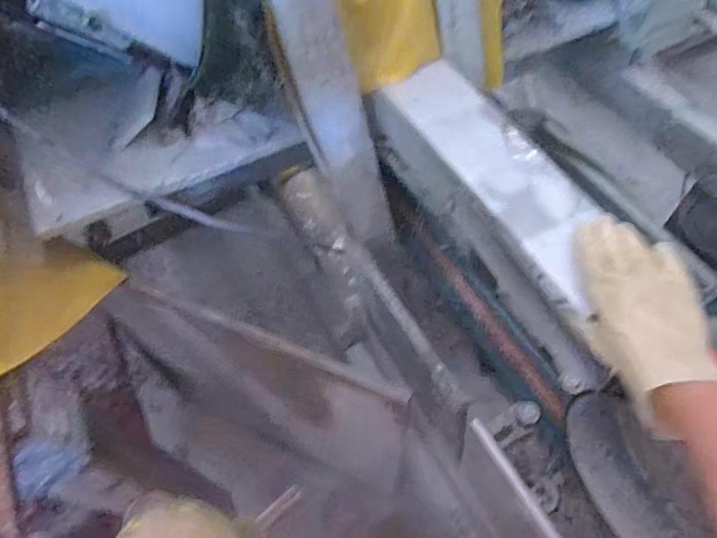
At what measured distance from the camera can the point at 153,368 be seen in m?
1.154

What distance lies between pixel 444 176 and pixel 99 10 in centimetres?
39.6

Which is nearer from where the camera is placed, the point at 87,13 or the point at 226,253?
the point at 87,13

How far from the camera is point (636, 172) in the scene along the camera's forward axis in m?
1.605

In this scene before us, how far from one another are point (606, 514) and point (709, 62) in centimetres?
182.8

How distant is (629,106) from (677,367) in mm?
999

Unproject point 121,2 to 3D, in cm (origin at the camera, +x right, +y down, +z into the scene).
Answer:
(-23.5, -26.4, 51.2)

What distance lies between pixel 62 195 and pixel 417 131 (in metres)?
0.481

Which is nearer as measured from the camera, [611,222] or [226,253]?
[611,222]

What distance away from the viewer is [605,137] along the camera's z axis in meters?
1.617

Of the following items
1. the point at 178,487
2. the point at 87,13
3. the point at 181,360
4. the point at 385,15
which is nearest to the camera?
the point at 87,13

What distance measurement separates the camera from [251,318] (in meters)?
1.484

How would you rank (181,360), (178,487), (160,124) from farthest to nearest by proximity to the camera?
(181,360) → (178,487) → (160,124)

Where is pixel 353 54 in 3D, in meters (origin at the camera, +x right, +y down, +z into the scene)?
(-0.007, -0.280, 0.672)

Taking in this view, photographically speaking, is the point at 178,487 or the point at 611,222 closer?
the point at 611,222

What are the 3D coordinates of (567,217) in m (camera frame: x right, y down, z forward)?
(0.224, -0.055, 0.546)

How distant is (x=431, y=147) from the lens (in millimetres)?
619

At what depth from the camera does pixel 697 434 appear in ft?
1.067

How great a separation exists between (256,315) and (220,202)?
0.338 metres

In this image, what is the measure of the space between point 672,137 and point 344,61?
0.863 meters

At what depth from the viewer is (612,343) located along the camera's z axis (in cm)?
42.2

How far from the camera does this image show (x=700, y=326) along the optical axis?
0.408 m

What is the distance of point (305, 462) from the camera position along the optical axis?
1137 millimetres
